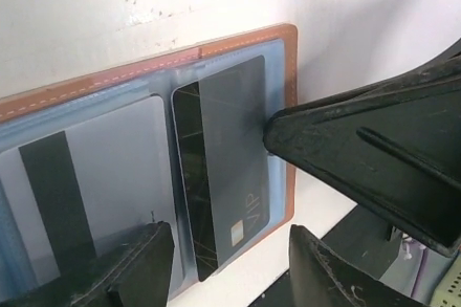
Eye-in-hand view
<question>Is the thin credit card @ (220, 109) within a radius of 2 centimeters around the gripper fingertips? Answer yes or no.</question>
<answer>No.</answer>
